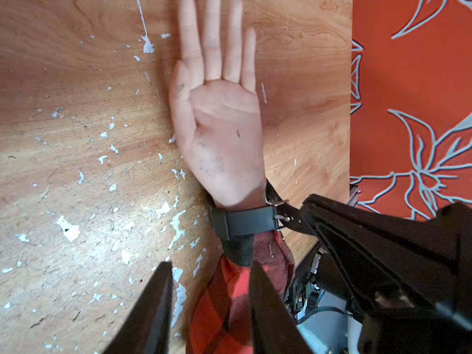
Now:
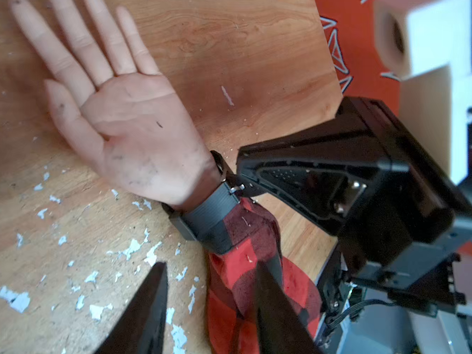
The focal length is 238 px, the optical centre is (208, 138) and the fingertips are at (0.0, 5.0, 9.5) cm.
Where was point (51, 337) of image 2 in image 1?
[89, 269]
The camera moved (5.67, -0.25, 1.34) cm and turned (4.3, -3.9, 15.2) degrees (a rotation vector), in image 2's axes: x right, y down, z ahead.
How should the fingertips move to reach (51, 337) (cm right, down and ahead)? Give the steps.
Same point in image 1: (89, 269)
Lens distortion: small
With the camera's turn undone = (89, 269) rotated by (-4.3, 3.9, -15.2) degrees = (144, 315)
Parallax in x = 144 - 51 = 93 px
Pixels from centre = 144 - 208 = -64 px
Depth = (focal length * move right - pixels from centre * move ahead) / parallax = (238 * 5.67 - (-64) * 1.34) / 93 = (1349.46 - (-85.76)) / 93 = 1435.22 / 93 = 15.4 cm
Right of the camera ≈ -10.2 cm
Down from the camera ≈ 12.1 cm
From the fingertips = (right, down, depth) - fingertips = (-10.2, 12.1, 15.4) - (0.0, 5.0, 9.5) = (-10.2, 7.1, 5.9) cm
Would closing now pinch that exact spot? no
